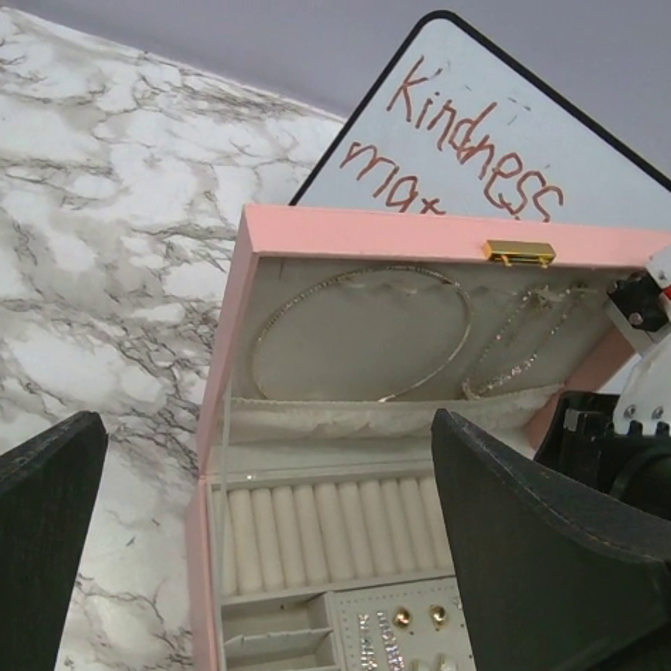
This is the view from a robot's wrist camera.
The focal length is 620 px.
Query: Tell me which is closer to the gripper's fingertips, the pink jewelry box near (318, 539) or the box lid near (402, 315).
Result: the box lid
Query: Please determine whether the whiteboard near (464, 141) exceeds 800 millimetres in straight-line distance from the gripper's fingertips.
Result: no
